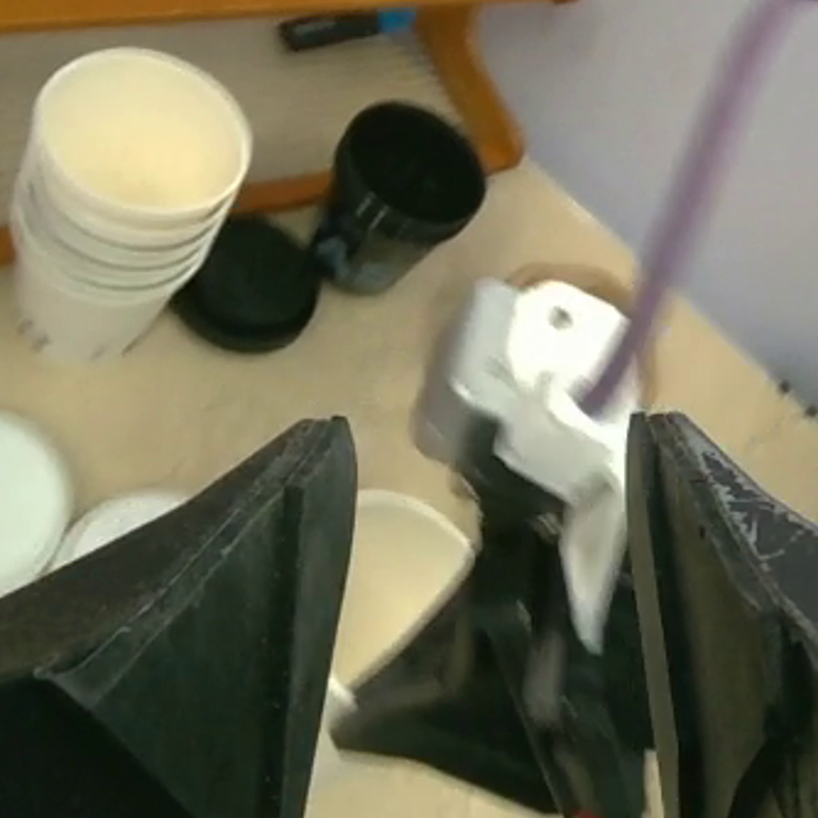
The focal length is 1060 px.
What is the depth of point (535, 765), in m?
0.299
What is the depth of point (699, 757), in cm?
9.8
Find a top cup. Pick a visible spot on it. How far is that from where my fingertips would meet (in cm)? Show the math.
Where the fingertips would meet: at (494, 436), depth ≈ 14.8 cm
Top cup: at (140, 135), depth ≈ 46.6 cm
Ahead = object depth - fingertip depth = 46.6 - 14.8 = 31.8 cm
Right of the fingertips ≈ -17.4 cm
Down from the fingertips ≈ -7.9 cm
Straight-line distance = sqrt(ahead^2 + right^2 + down^2) = sqrt(31.8^2 + (-17.4)^2 + (-7.9)^2) = 37.1 cm
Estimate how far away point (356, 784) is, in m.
0.526
